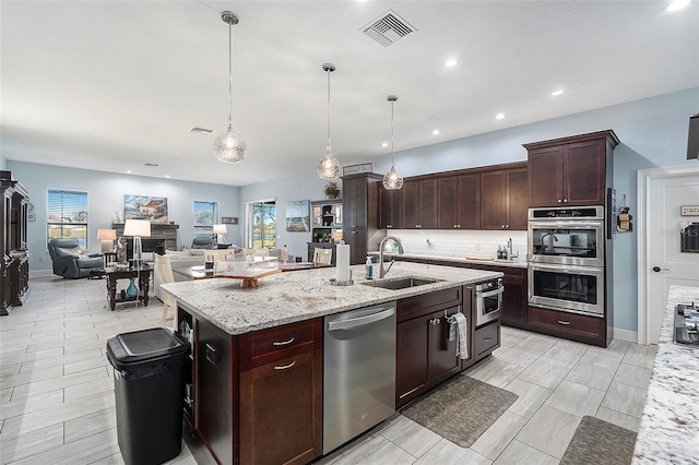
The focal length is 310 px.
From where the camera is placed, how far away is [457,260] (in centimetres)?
511

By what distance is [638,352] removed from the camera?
3719 mm

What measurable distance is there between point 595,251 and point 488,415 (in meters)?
2.69

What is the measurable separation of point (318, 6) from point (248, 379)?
2.61m

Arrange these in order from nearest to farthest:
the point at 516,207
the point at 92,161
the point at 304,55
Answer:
the point at 304,55, the point at 516,207, the point at 92,161

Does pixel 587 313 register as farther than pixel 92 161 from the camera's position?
No

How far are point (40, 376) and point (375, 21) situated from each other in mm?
4446

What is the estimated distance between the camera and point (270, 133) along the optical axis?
5.64m

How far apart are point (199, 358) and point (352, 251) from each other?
5.03m

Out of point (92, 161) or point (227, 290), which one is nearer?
point (227, 290)

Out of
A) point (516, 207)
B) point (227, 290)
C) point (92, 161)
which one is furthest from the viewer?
point (92, 161)

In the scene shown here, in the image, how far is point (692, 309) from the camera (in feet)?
5.71

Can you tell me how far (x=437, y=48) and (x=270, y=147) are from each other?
14.6 feet

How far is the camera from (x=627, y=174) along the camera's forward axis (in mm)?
4105

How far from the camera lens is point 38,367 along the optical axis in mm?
3186

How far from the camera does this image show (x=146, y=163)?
327 inches

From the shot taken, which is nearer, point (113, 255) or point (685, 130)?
point (685, 130)

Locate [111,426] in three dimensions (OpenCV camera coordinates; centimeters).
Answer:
(-173, 141, 229)

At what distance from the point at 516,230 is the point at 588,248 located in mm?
1102

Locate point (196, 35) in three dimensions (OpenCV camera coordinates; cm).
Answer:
(-136, -175, 279)

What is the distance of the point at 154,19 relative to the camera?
2.59 m

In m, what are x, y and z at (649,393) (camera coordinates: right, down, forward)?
(0.85, 0.46, 0.90)

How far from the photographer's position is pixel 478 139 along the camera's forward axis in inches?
220
